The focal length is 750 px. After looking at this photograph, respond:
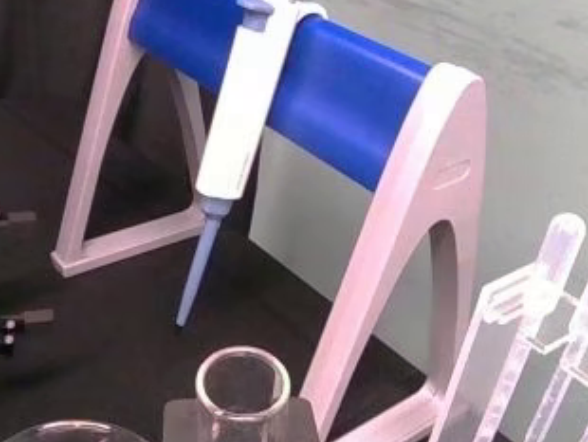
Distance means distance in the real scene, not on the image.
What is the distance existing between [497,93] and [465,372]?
0.479 meters

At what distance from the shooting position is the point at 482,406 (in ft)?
1.363

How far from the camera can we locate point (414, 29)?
860mm

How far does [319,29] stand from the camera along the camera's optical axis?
41.9 cm

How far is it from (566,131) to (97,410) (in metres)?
0.525

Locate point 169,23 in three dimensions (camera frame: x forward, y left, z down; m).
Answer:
(0.508, 0.086, -0.137)

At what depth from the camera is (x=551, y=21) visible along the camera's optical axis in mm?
747

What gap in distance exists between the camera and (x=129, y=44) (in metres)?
0.548

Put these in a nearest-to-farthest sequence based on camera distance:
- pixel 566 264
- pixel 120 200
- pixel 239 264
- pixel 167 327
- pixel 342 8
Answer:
pixel 566 264 → pixel 167 327 → pixel 239 264 → pixel 120 200 → pixel 342 8

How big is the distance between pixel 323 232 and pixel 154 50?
0.597 meters

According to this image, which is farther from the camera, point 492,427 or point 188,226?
point 188,226

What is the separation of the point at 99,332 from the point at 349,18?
52.8 centimetres

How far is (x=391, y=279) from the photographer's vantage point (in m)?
0.399

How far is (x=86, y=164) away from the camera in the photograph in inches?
22.90

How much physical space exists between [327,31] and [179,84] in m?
0.220

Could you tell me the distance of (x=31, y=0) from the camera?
834 mm

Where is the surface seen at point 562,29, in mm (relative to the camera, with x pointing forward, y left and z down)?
(742, -251, -182)

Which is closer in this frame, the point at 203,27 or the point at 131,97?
the point at 203,27

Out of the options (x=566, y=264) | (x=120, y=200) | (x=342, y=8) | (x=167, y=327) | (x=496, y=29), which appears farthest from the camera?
(x=342, y=8)

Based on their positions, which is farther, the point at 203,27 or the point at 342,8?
the point at 342,8

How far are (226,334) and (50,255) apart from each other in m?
0.178

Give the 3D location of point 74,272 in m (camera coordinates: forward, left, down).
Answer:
(0.625, 0.188, 0.044)

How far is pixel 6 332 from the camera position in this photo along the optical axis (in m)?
0.433
